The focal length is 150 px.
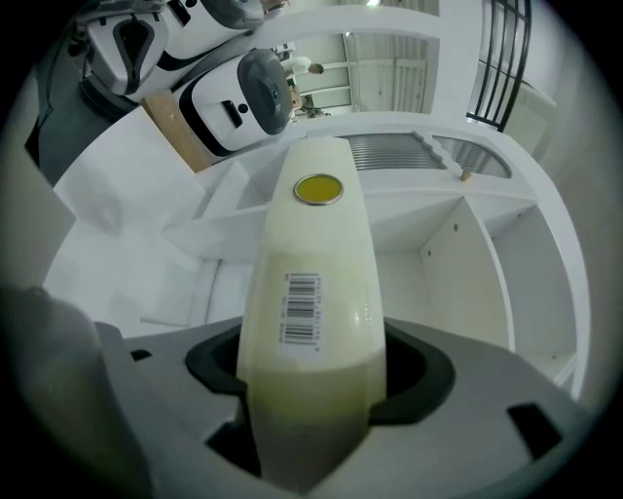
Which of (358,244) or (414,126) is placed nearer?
(358,244)

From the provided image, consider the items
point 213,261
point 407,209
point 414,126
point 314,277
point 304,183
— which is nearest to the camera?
point 314,277

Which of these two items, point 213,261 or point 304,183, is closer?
point 304,183

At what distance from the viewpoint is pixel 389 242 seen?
14.00 inches

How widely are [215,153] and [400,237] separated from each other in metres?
1.11

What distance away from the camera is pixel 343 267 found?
0.07m

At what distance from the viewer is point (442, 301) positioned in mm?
260

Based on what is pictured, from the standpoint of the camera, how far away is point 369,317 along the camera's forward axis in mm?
61

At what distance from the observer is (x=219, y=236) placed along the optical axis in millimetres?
364

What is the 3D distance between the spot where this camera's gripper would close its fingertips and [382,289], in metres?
0.33

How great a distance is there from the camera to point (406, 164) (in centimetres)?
23.7

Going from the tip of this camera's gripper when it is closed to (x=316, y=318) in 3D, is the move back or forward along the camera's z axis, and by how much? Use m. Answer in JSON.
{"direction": "back", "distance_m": 0.047}

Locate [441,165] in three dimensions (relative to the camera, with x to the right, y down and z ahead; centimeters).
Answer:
(25.8, -16.2, 21.9)

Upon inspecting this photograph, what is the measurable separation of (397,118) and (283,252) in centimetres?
146.8

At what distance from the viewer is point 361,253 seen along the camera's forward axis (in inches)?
2.99

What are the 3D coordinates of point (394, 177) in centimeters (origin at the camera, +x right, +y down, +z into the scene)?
(13.9, -11.6, 22.2)

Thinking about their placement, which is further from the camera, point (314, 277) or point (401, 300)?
point (401, 300)

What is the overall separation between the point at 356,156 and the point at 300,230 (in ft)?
0.91

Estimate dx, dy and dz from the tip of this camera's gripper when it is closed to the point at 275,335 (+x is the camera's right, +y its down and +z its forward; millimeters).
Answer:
(-10, -13, -49)

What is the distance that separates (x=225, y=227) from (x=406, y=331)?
1.261 ft

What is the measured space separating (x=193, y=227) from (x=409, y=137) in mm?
619

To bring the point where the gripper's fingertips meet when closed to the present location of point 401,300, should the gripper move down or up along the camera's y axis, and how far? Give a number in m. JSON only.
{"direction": "down", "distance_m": 0.094}

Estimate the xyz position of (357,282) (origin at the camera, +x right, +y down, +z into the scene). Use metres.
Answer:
(0.021, 0.018, 0.068)

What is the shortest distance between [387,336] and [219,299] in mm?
570

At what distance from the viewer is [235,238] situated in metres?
0.37

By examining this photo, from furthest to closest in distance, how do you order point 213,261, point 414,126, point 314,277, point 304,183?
point 213,261
point 414,126
point 304,183
point 314,277

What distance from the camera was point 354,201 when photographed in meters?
0.10
